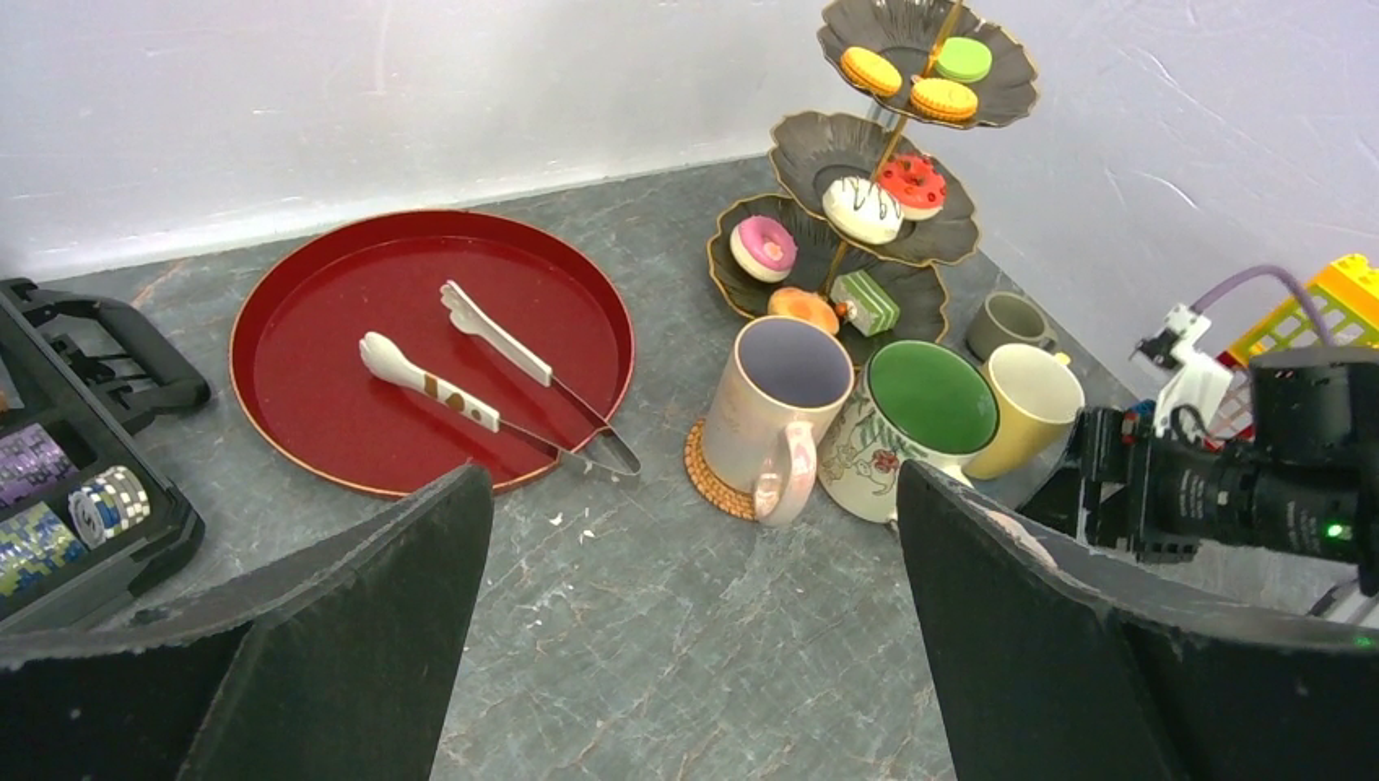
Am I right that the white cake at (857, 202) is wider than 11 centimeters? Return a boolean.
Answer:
false
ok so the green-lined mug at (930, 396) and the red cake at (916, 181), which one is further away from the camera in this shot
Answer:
the red cake
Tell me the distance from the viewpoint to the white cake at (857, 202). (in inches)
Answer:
22.2 inches from the camera.
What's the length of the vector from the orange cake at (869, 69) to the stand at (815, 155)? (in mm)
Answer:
I get 104 millimeters.
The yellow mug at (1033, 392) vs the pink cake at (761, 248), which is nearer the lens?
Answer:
The closer one is the yellow mug.
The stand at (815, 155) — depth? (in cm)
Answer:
I'd say 60.0 centimeters.
